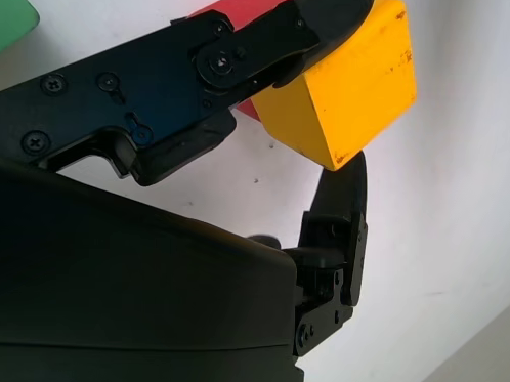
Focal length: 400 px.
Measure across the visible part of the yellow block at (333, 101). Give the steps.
Real span: about 6.3 cm
Endpoints: (283, 143), (411, 38)
Apparent span = sqrt((411 - 283)^2 + (143 - 38)^2) = 166 px
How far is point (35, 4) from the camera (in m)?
0.16
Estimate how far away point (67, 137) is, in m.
0.07
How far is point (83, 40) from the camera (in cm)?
17.5
